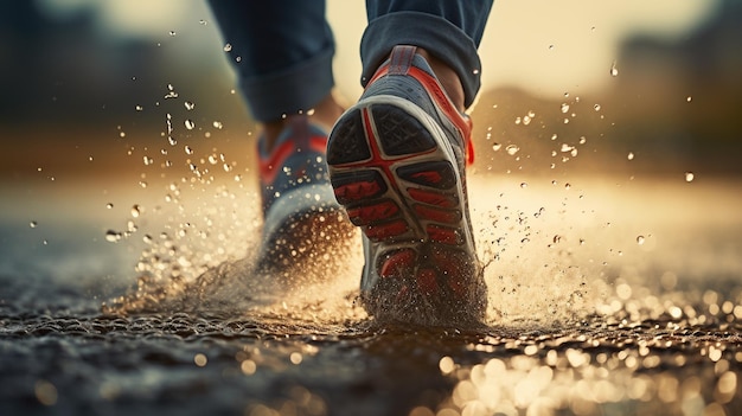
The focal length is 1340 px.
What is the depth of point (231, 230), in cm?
135.1
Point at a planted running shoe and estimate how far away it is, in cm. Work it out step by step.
Position in the image: (410, 196)
Edges: (394, 49), (429, 324)
Apparent size = √((429 - 394)² + (324 - 49)²) = 277 px
True size ≈ 21.5 cm
Depth = focal length × true size / apparent size = 1340 × 21.5 / 277 = 104.0 cm
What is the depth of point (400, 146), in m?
1.003
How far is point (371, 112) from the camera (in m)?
0.996
